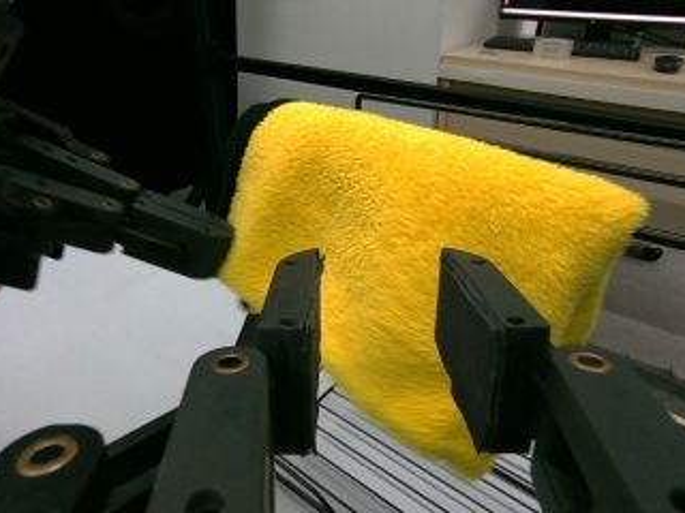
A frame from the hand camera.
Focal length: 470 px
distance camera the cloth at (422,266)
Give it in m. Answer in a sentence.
The distance from the camera to the cloth at (422,266) is 0.143 m.
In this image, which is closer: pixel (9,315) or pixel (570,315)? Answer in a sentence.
Of the two, pixel (9,315) and pixel (570,315), the one nearest the camera is pixel (570,315).
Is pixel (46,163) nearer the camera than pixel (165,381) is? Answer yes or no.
Yes.
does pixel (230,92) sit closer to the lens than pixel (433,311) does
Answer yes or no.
No.
